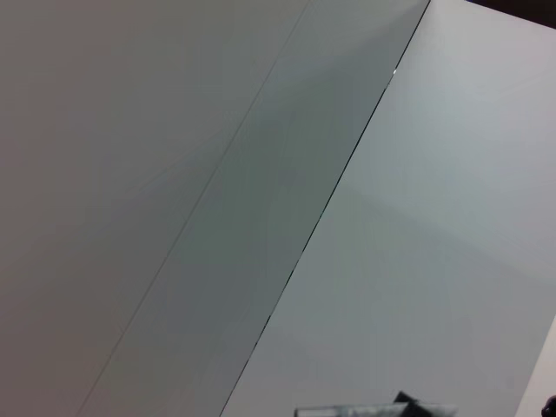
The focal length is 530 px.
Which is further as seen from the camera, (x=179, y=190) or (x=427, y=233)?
(x=427, y=233)

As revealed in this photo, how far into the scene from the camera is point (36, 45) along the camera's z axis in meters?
0.303

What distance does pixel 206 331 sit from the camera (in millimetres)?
680

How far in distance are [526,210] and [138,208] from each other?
2.208 feet

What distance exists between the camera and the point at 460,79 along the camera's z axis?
0.959 metres

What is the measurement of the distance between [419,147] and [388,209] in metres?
0.127

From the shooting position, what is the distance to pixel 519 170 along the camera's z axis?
0.891 metres

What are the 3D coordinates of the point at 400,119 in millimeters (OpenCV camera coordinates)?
(232, -164, 957)

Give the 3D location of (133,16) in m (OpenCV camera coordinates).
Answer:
(-0.094, -0.131, 0.362)

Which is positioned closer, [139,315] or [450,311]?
[139,315]

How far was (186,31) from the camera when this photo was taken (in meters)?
0.418

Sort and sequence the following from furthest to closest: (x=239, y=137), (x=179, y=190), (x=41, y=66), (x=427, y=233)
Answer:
(x=427, y=233) > (x=239, y=137) > (x=179, y=190) > (x=41, y=66)

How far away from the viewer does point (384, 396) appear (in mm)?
821

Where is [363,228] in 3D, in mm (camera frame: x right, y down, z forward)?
(157, 30, 907)

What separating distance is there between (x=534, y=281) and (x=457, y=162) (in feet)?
0.745

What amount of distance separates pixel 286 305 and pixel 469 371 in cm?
29.9

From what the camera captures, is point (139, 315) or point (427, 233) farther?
point (427, 233)

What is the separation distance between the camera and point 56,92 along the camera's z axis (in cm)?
32.8

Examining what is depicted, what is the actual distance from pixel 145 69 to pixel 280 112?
0.260 m

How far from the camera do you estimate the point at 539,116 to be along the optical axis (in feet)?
2.994

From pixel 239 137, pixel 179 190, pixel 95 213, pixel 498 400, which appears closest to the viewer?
pixel 95 213

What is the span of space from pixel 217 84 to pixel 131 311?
0.748 ft

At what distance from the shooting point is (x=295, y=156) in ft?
2.381
